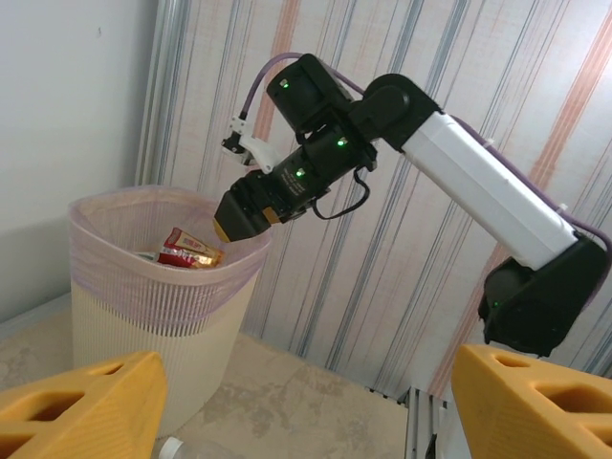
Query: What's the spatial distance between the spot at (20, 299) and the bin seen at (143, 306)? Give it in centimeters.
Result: 50.0 cm.
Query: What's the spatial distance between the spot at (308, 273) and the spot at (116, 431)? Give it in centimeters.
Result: 75.5 cm.
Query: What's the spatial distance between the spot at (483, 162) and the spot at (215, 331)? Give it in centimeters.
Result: 39.9 cm.
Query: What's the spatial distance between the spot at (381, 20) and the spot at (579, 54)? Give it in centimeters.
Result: 32.5 cm.
